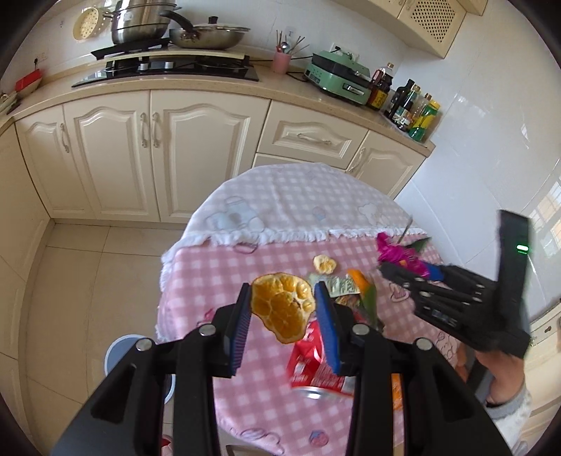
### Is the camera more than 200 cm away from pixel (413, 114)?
No

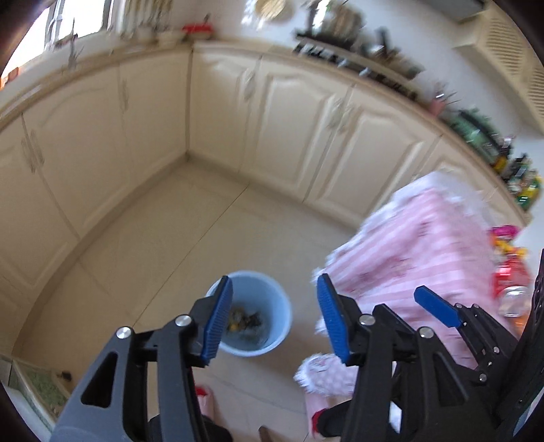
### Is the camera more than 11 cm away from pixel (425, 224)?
Yes

